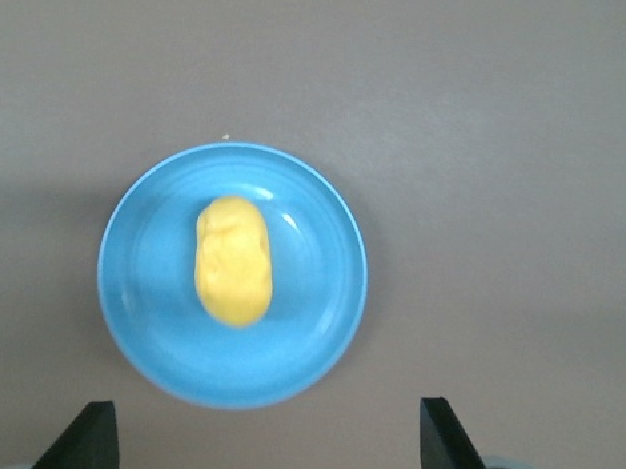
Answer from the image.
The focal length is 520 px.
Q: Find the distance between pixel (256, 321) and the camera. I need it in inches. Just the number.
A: 15.8
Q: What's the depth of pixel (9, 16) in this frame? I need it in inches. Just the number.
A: 14.8
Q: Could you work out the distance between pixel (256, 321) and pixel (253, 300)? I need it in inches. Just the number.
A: 1.8
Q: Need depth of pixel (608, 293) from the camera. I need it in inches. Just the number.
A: 16.6
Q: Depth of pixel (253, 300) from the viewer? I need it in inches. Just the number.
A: 14.2
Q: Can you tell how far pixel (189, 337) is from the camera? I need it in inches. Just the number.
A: 15.7
